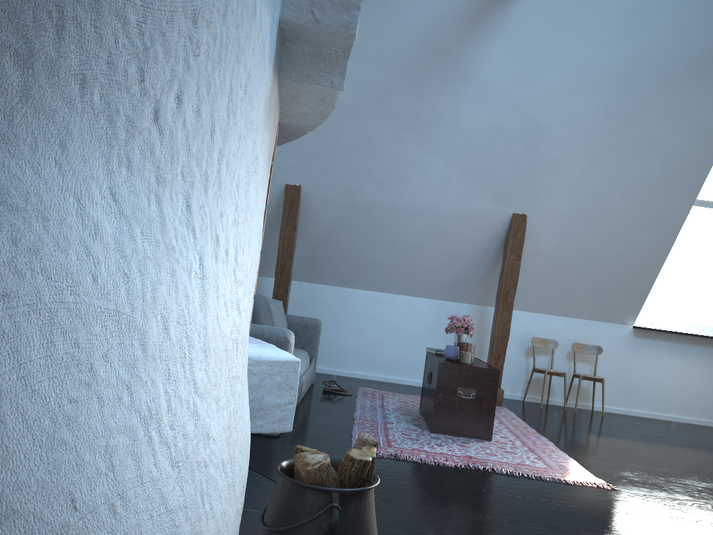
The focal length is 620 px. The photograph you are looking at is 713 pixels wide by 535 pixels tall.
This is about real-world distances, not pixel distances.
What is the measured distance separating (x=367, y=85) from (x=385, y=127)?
42cm

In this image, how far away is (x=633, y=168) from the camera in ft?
18.2

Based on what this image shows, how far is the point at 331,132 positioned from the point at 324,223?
1008 mm

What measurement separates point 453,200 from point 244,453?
193 inches

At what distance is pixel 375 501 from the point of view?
263 centimetres

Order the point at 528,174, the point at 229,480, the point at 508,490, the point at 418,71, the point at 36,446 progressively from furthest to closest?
1. the point at 528,174
2. the point at 418,71
3. the point at 508,490
4. the point at 229,480
5. the point at 36,446

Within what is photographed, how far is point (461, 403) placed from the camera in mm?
4244

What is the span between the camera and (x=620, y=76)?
5.09m

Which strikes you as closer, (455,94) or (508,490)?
(508,490)

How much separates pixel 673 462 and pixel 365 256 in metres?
3.35

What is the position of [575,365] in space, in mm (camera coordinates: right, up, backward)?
(2302, -1029, -6492)

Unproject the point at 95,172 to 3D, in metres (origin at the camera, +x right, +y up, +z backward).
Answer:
(-0.36, 0.13, -0.84)

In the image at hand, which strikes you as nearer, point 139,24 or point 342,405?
point 139,24

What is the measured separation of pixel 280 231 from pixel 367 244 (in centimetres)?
92

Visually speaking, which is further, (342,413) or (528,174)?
(528,174)

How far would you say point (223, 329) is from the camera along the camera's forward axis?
1154 mm

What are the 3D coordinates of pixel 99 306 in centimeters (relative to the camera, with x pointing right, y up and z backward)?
(-33, -5, -78)

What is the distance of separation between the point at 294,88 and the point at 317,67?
0.30ft

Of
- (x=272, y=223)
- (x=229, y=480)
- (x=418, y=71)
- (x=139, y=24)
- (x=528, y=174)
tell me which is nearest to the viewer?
(x=139, y=24)

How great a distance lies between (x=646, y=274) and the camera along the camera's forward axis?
246 inches

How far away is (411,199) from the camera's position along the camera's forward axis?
5.99 metres

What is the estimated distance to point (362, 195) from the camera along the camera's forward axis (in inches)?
237

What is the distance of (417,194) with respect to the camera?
5.95 meters
